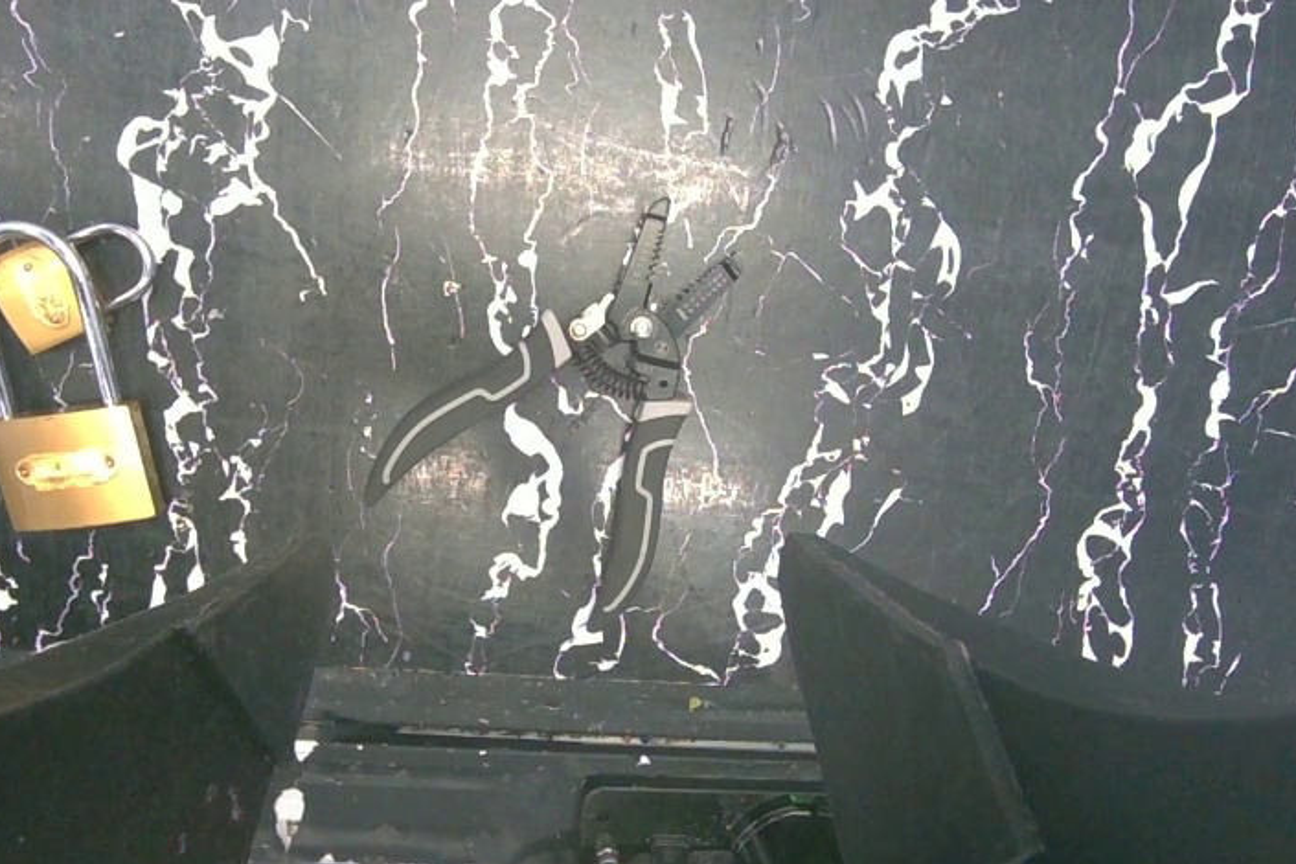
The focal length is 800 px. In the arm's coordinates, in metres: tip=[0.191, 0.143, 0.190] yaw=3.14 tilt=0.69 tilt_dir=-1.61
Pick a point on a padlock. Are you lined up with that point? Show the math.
Padlock: pixel (68, 458)
Going straight down, the gripper lands at: (541, 417)
Offset right in the image ≈ -0.179 m
Offset up in the image ≈ -0.011 m
Image right, in the arm's axes = (cos(yaw), sin(yaw)) = (cos(3.14), sin(3.14)) = (-1.000, 0.002)
Image up, in the arm's axes = (-sin(yaw), cos(yaw)) = (-0.002, -1.000)
Move = offset right · image right + offset up · image up = -0.179 · (-1.000, 0.002) + (-0.011) · (-0.002, -1.000) = (0.179, 0.011) m
Goal = tip + move = (0.191, 0.143) + (0.179, 0.011) = (0.370, 0.154) m
Distance to move = √(0.179² + 0.011²) = 0.179 m
Lined up (within 0.02 m)? 0.179 ≥ 0.02, so no
